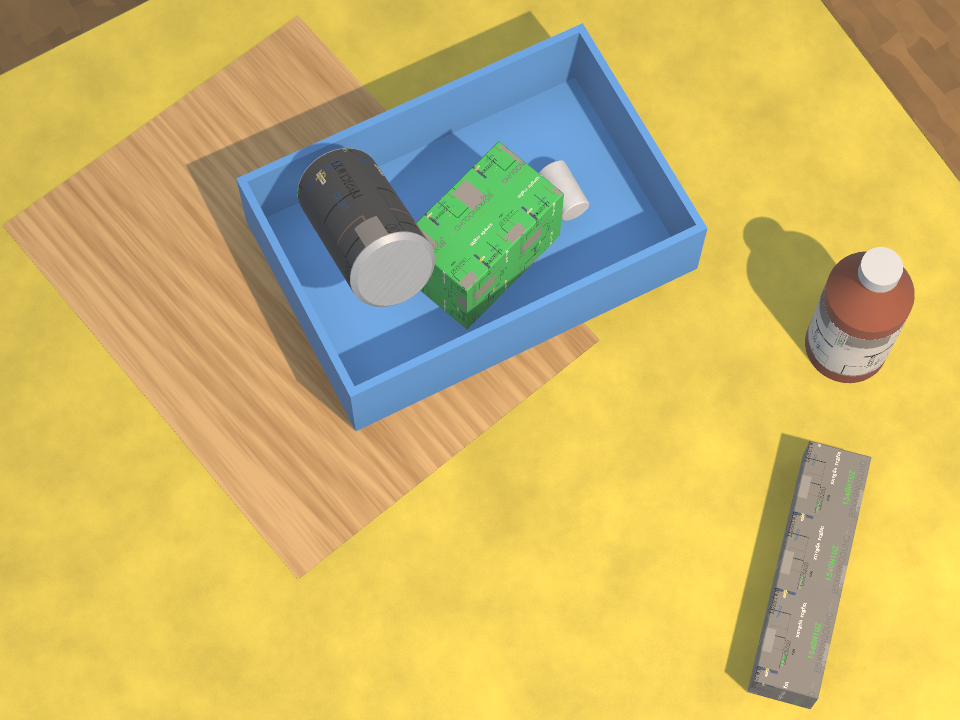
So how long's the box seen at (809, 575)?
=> 0.19 metres.
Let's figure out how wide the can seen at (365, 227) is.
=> 0.07 metres.
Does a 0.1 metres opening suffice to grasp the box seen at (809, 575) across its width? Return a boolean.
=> True
